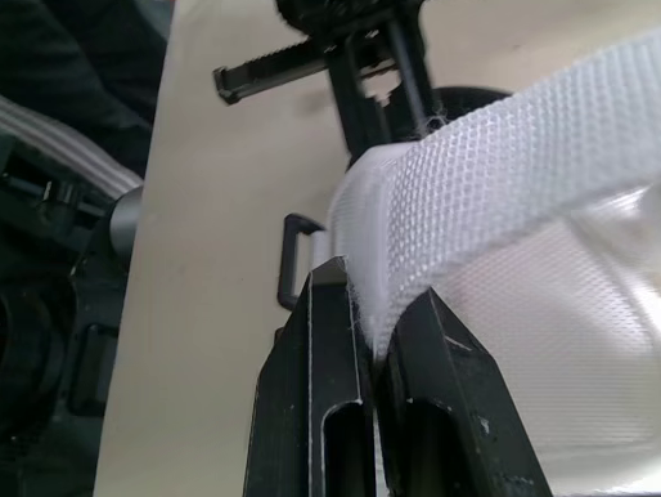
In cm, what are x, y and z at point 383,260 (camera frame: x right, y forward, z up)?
(0.7, 7.0, -0.2)

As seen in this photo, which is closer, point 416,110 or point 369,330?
point 369,330

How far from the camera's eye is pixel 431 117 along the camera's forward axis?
151 mm

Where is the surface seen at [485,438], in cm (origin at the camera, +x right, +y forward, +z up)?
(1.8, 5.9, -2.2)

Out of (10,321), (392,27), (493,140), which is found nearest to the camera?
(493,140)

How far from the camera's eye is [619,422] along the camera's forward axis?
0.388 ft

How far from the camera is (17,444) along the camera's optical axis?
1.013 ft

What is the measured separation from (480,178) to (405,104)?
3.73 inches

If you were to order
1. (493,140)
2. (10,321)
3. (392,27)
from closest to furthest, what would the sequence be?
(493,140) < (392,27) < (10,321)

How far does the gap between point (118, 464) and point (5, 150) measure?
505mm

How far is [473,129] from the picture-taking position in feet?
0.21

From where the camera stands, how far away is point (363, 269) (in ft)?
0.24

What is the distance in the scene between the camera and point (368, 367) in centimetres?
6.7

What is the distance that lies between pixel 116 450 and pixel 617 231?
0.671ft

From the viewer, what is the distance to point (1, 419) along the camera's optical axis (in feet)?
0.96

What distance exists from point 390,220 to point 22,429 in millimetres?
330

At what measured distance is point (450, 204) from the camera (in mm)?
64

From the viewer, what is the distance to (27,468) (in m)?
0.31

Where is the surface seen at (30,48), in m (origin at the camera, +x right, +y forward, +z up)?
(-0.370, 0.601, 0.247)

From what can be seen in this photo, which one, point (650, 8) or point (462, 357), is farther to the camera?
point (650, 8)

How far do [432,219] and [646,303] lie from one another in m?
0.09

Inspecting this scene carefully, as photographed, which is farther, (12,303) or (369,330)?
(12,303)

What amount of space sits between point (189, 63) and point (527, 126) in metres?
0.25
